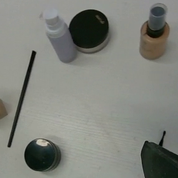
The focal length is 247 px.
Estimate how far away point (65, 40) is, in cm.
33.6
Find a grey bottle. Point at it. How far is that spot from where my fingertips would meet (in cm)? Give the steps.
Where the fingertips would meet: at (67, 147), depth ≈ 14.9 cm
Grey bottle: at (58, 38), depth ≈ 32.7 cm
Forward = object depth − fingertip depth = 32.7 − 14.9 = 17.8 cm
Right of the fingertips ≈ -1.2 cm
Down from the fingertips ≈ -11.9 cm
Straight-line distance = √(forward² + right² + down²) = √(17.8² + (-1.2)² + (-11.9)²) = 21.4 cm
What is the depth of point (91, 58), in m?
0.385
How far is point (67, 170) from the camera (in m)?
0.354
